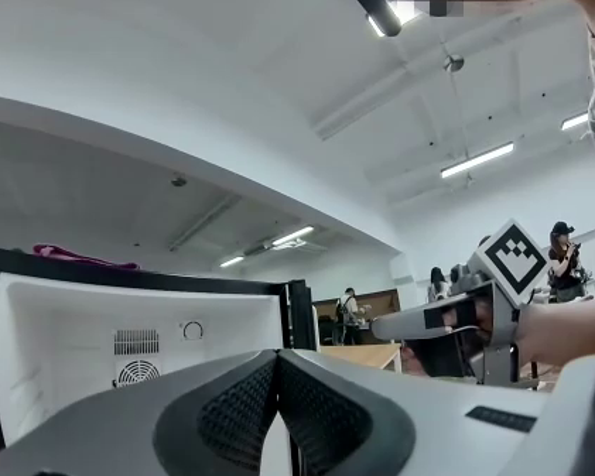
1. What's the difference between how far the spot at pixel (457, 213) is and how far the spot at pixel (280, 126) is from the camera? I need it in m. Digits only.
1.68
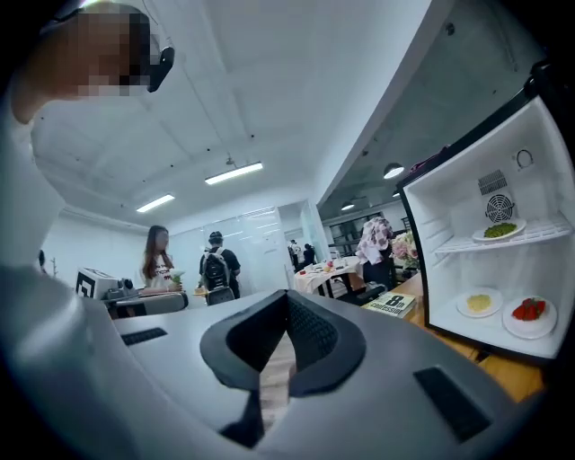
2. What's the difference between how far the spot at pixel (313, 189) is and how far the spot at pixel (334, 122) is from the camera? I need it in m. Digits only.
2.07
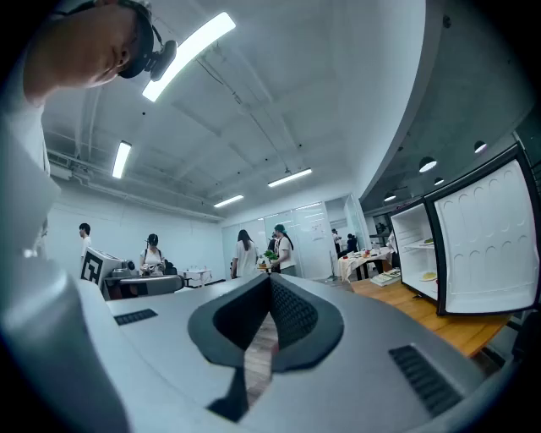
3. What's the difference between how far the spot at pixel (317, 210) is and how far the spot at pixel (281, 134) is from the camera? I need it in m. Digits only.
1.01
